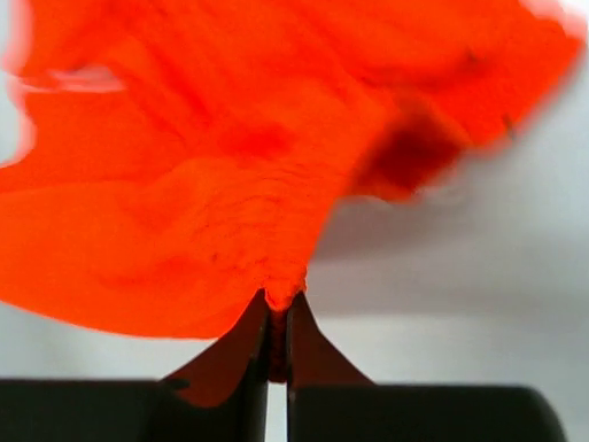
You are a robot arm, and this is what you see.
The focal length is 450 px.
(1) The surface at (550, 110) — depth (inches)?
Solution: roughly 10.3 in
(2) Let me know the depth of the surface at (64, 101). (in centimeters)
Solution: roughly 37.4 cm
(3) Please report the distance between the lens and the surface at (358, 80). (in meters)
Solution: roughly 0.271 m
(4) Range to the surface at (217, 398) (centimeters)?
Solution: roughly 6.3 cm
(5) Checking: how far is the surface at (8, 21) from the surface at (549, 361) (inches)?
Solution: roughly 22.7 in
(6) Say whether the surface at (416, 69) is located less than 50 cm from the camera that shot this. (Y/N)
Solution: Y
